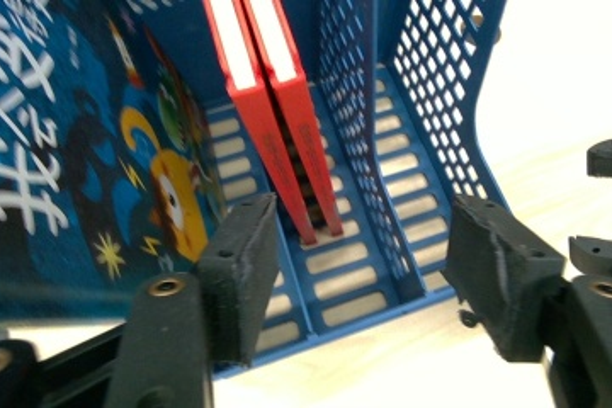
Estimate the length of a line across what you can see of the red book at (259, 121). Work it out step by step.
Physical size ≈ 1.1 cm
Edge pixels: (245, 126), (275, 117)
Apparent size = √((275 - 245)² + (126 - 117)²) = 31 px
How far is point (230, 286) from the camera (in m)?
0.07
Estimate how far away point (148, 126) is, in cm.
22.6
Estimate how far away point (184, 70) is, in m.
0.33
